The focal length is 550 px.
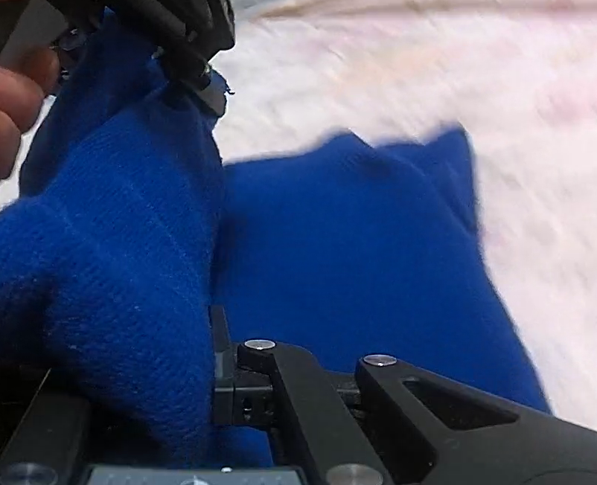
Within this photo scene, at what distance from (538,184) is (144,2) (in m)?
0.198

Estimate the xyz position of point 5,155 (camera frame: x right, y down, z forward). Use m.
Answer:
(-0.088, -0.026, 0.149)

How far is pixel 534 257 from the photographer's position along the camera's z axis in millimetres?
211

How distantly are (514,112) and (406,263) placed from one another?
0.149 metres

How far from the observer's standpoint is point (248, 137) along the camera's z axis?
39.8 centimetres

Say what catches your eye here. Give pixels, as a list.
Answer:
- blue garment [348,239]

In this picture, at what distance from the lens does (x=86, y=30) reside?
0.214 meters

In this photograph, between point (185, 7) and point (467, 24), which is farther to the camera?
point (467, 24)

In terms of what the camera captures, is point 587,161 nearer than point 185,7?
No

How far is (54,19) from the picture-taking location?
188mm

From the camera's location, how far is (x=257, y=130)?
40.4 centimetres

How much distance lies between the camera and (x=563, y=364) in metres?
0.165

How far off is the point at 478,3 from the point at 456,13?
0.091 feet

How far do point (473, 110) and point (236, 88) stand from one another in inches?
10.06

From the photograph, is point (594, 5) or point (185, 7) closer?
point (185, 7)

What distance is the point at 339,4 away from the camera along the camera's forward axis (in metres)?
0.621

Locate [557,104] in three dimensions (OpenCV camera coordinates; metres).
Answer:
(0.161, -0.078, 0.303)

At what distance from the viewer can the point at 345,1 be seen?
61.1cm
